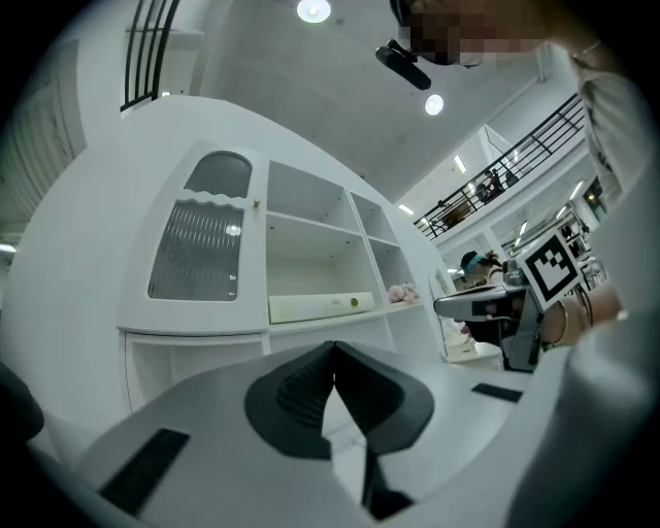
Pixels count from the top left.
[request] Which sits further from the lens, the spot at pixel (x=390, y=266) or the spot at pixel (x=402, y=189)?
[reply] the spot at pixel (x=402, y=189)
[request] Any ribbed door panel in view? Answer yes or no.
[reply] yes
